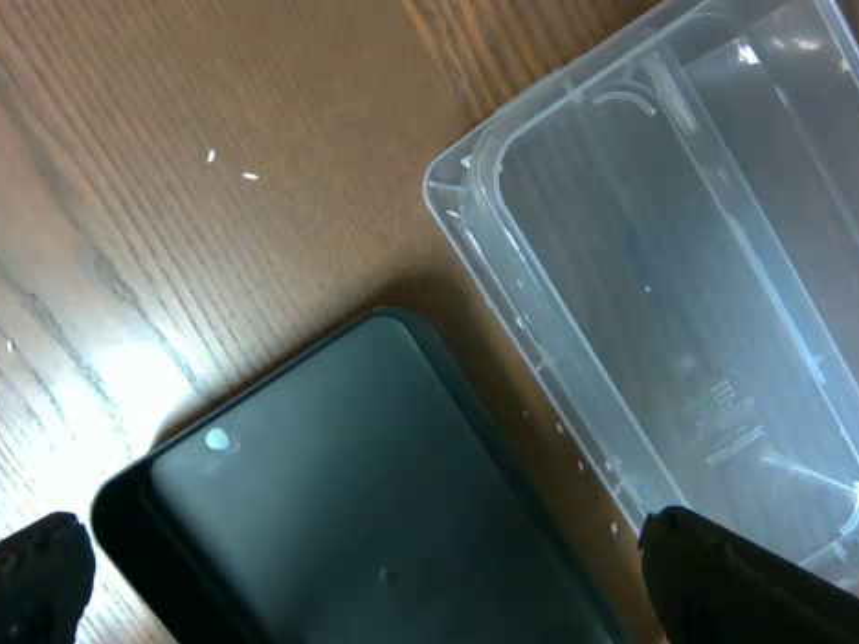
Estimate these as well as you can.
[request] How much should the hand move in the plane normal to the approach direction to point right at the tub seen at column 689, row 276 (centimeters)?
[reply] Right by 17.4 cm, down by 4.0 cm
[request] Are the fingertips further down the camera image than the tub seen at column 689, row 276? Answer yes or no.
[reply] Yes
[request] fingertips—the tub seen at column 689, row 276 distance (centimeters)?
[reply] 28.8 cm
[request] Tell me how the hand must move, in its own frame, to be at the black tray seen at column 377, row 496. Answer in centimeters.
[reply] Right by 0.8 cm, down by 15.3 cm, forward by 18.3 cm
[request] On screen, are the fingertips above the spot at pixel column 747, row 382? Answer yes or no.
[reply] No
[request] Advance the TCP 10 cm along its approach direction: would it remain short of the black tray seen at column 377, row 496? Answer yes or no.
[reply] Yes
